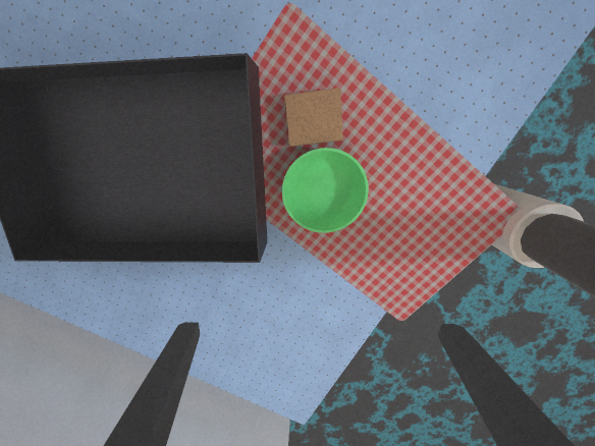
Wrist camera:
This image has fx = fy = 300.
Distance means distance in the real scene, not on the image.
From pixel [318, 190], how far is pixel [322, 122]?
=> 0.092 metres
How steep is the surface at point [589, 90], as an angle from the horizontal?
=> 0 degrees
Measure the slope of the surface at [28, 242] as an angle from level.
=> 90 degrees
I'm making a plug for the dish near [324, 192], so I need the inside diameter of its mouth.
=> 0.103 metres
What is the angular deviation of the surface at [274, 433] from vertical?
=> 0 degrees
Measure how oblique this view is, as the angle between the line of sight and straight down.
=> 17 degrees
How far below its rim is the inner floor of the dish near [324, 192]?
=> 0.035 metres
